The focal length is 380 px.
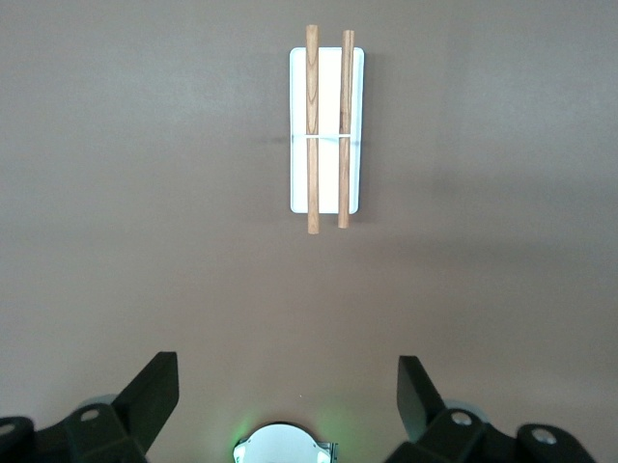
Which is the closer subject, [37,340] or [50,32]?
[50,32]

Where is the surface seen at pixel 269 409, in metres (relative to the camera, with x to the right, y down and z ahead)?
(-0.080, 0.329, 0.705)

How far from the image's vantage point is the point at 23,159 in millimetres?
596

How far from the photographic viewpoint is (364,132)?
566mm

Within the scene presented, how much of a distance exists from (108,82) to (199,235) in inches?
10.56

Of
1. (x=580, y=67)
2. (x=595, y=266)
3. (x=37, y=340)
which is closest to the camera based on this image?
(x=580, y=67)

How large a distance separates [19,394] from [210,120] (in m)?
0.65

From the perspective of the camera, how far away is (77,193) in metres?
0.61

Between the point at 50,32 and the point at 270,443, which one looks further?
the point at 270,443

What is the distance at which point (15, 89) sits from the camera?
0.57 metres

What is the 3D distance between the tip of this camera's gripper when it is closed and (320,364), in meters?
0.54

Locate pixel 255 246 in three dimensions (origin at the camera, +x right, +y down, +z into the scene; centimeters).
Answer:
(-9.4, 1.8, 62.0)

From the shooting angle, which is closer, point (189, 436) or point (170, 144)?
point (170, 144)

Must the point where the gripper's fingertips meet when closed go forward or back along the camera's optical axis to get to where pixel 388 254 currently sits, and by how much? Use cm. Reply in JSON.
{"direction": "forward", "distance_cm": 45.0}

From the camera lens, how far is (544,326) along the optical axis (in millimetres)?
636

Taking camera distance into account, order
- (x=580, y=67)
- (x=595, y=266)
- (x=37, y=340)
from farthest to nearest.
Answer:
(x=37, y=340) → (x=595, y=266) → (x=580, y=67)

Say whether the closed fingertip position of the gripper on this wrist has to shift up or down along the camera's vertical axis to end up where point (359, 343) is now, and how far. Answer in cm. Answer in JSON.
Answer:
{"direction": "down", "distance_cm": 12.9}

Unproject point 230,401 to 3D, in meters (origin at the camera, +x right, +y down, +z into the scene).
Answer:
(-0.154, 0.314, 0.704)

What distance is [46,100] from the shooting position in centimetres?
57.1

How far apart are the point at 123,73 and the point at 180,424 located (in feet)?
2.08

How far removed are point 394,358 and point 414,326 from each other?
7.1cm

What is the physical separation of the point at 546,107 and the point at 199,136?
520 mm

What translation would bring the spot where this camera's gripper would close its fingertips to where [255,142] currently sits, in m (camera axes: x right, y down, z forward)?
(-0.077, -0.206, 0.411)

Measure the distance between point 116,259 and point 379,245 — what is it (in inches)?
17.59

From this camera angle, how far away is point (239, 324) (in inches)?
25.97

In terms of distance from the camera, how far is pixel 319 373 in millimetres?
680

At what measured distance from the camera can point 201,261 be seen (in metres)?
0.63
